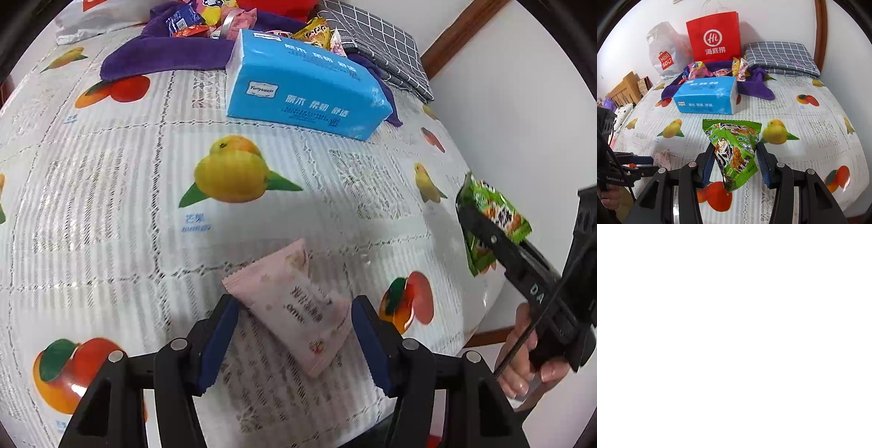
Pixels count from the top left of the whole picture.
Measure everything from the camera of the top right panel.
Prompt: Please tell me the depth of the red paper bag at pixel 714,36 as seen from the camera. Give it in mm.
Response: It's 349mm away.

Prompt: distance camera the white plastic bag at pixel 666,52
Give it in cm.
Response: I'd say 35cm.

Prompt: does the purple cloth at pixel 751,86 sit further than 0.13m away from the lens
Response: yes

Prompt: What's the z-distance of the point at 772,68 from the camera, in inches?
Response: The point at 772,68 sits about 14in away.

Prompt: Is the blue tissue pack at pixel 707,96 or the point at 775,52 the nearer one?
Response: The blue tissue pack at pixel 707,96 is closest.

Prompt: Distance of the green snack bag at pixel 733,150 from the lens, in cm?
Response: Its depth is about 9cm.

